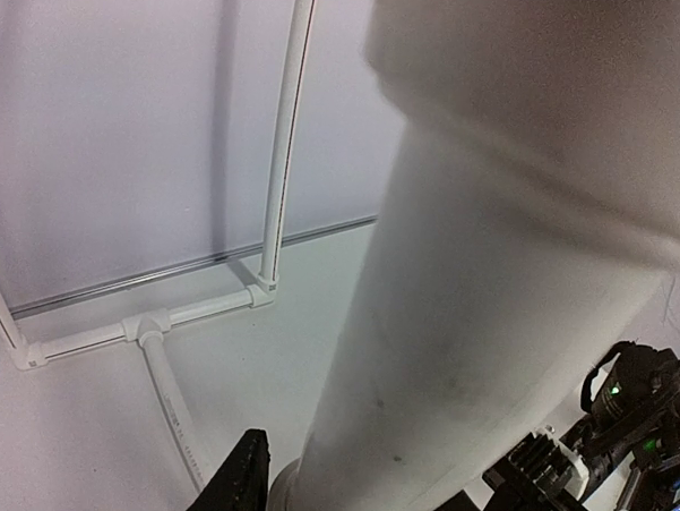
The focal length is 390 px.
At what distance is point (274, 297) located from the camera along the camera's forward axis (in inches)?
23.45

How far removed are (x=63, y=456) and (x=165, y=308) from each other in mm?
272

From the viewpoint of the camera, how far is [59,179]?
16.97 inches

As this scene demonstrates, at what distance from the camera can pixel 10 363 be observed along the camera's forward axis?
15.07 inches

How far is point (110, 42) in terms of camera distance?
378 millimetres

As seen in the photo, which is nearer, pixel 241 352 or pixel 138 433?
pixel 138 433

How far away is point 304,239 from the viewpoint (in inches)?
30.08

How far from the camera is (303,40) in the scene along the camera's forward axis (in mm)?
362

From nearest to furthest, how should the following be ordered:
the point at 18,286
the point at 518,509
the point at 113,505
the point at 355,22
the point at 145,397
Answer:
the point at 518,509 → the point at 113,505 → the point at 145,397 → the point at 18,286 → the point at 355,22

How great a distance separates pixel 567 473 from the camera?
0.509 feet

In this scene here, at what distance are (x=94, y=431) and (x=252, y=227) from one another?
448 mm

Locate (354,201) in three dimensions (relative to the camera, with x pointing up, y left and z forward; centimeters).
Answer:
(11.8, -3.2, 83.1)

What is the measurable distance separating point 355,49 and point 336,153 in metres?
0.203

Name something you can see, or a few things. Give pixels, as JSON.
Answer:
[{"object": "white pipe", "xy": [472, 323]}]

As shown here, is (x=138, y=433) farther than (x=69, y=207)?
No

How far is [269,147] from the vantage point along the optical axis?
2.050ft

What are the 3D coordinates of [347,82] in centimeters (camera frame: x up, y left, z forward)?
(30.7, -1.4, 63.8)

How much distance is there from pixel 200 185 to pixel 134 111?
0.550ft
